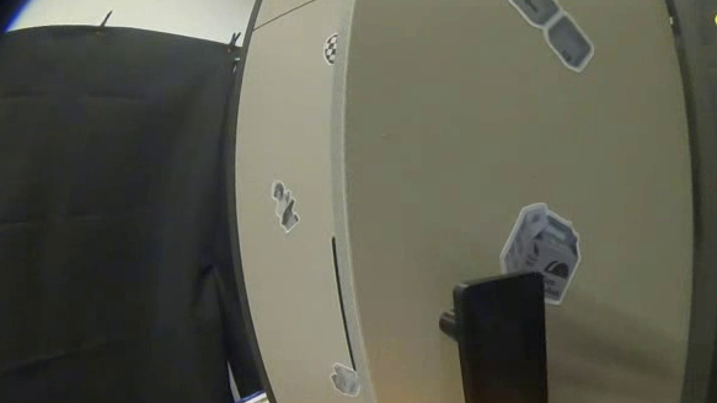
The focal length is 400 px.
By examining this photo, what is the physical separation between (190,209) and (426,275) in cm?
124.1

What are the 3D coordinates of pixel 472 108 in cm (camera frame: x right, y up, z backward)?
(3.8, 3.8, -13.5)

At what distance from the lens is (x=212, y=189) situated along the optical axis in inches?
47.08

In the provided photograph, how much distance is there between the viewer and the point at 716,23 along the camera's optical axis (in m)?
0.530

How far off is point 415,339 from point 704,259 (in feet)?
0.667

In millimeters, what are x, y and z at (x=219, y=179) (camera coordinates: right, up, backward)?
(-443, 87, -1189)

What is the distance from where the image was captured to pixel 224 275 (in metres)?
1.145

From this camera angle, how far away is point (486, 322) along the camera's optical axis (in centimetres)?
9.9

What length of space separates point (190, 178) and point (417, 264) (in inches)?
49.79

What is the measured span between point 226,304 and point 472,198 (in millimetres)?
1151

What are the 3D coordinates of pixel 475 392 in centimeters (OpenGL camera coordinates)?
(3.0, -6.2, -9.7)

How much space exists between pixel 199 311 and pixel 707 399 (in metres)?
1.413

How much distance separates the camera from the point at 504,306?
99mm

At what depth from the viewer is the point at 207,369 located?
1152mm

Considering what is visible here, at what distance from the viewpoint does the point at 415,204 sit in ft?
0.430

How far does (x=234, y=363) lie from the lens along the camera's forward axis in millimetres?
1128

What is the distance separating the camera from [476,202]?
13.2 centimetres
